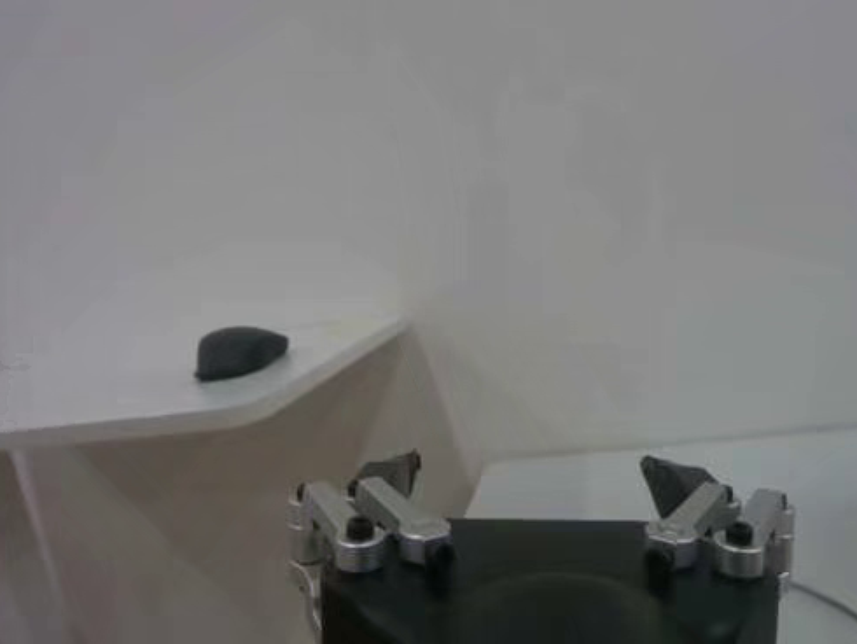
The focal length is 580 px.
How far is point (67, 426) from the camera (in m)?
0.422
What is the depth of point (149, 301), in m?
0.757
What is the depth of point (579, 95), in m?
0.644
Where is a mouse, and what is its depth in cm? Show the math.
Position in the image: (238, 349)
Edge pixels: (199, 358), (287, 343)
Apparent size = √((287 − 199)² + (358 − 343)²) = 89 px
True size ≈ 8.4 cm
Distance from the camera = focal length × true size / apparent size = 580 × 8.4 / 89 = 54.7 cm
